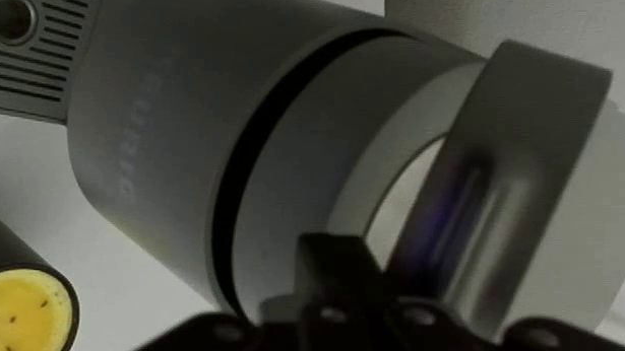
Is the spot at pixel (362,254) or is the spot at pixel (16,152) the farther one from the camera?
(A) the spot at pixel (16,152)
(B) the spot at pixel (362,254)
(A)
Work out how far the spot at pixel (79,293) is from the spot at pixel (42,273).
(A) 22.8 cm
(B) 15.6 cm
(B)
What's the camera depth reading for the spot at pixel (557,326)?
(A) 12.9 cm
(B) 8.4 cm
(A)
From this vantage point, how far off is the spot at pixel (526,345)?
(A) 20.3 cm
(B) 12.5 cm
(B)
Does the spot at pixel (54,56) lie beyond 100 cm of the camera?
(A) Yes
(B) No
(B)
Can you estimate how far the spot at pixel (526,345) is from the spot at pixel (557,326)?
0.8 cm.
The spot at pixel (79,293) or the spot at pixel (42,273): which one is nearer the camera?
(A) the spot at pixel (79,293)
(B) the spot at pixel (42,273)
(B)
